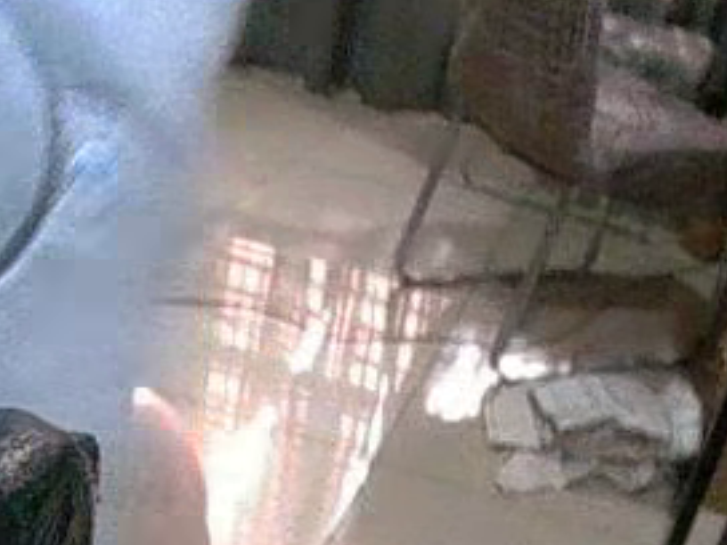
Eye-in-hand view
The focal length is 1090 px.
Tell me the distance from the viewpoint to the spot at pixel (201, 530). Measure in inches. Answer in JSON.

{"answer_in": 30.5}

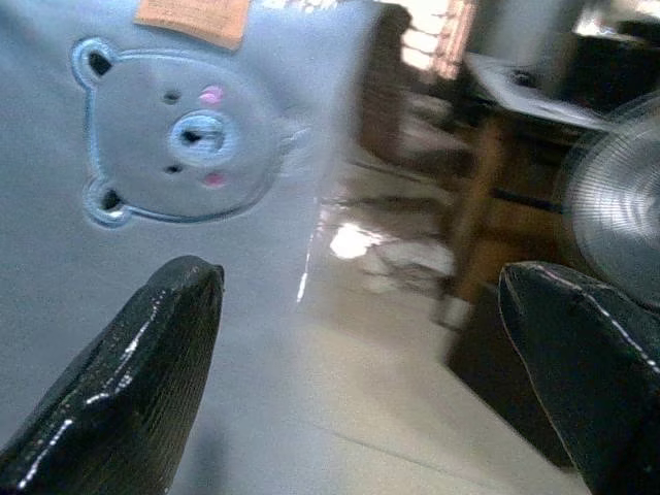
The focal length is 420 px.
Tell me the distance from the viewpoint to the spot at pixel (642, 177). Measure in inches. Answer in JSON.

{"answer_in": 32.6}

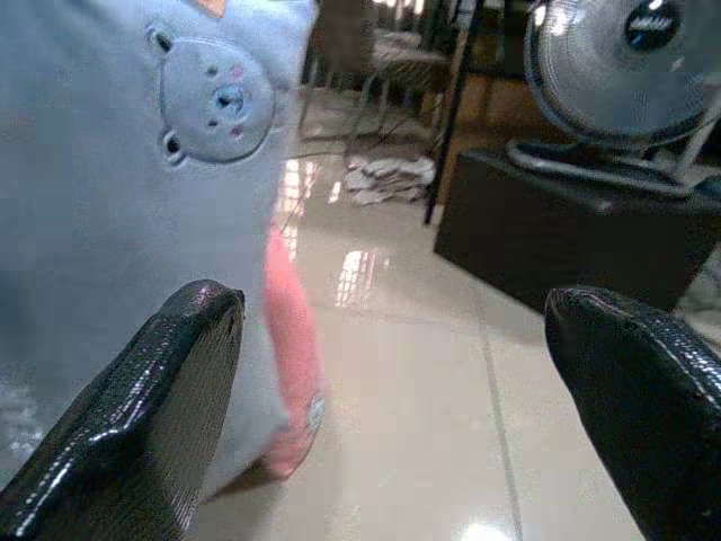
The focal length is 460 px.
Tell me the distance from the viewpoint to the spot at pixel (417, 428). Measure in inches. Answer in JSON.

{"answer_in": 30.3}

